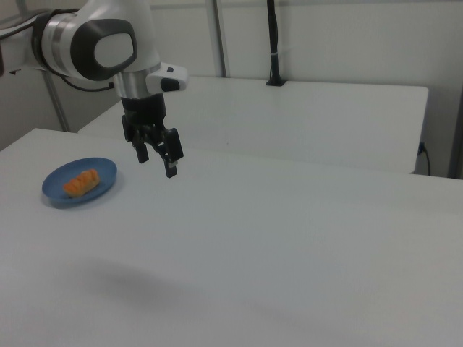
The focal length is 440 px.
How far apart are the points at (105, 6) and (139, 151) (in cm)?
31.0
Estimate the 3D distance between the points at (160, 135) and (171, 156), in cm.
4.5
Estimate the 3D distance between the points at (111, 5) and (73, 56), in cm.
10.2
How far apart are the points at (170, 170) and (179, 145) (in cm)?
5.8
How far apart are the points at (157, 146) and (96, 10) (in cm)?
25.9
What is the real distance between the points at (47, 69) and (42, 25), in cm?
6.6
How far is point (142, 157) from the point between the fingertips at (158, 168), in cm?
4.5
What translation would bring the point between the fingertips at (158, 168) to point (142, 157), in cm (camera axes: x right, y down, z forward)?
-3.4, -2.2, 1.9
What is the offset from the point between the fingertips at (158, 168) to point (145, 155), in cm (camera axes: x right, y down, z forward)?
-2.9, -2.7, 2.3
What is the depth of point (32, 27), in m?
0.67
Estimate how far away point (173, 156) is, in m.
0.81
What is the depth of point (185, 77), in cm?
76.0
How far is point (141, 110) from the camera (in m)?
0.77
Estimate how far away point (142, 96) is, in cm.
76.6
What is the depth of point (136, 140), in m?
0.85
